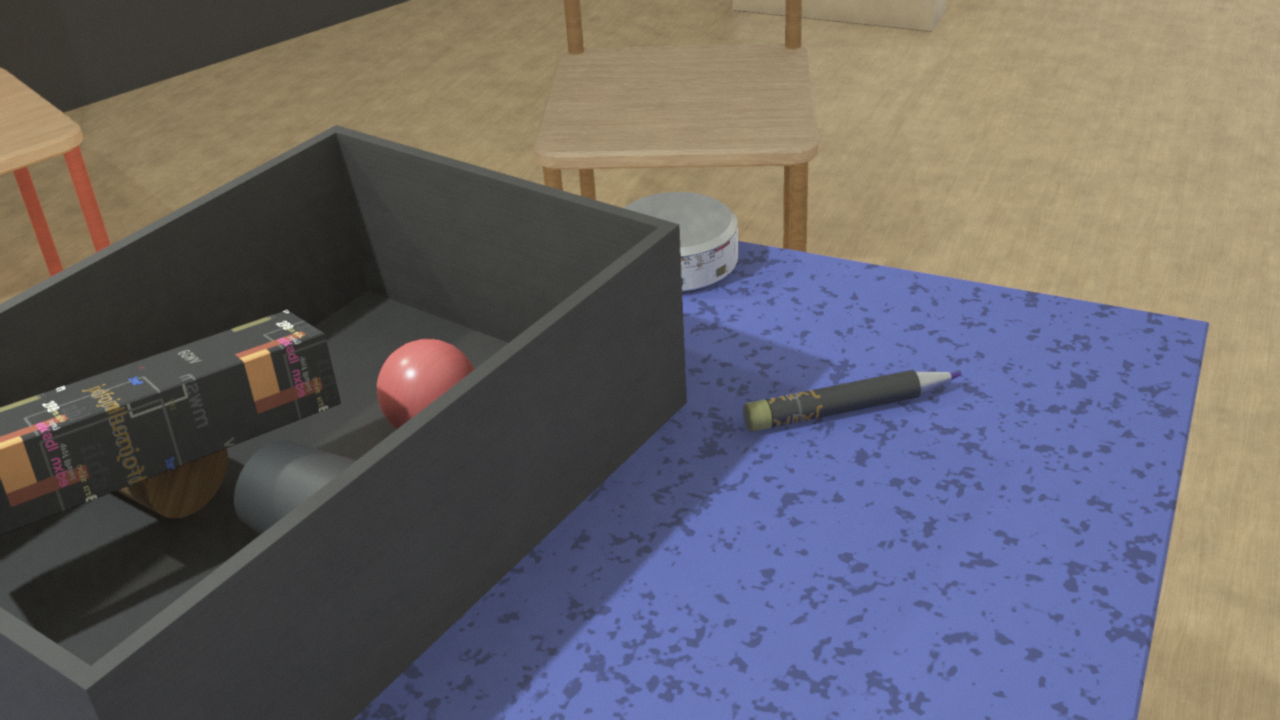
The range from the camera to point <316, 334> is 689 millimeters.
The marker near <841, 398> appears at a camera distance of 763 millimeters.
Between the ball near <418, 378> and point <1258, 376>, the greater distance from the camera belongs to point <1258, 376>.
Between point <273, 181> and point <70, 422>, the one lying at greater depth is point <273, 181>.
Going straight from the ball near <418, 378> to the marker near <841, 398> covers 238 millimeters.
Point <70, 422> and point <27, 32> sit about 3034 millimeters from each other.
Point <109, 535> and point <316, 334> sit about 160 millimeters from each other.
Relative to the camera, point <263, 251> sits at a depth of 819 millimeters.
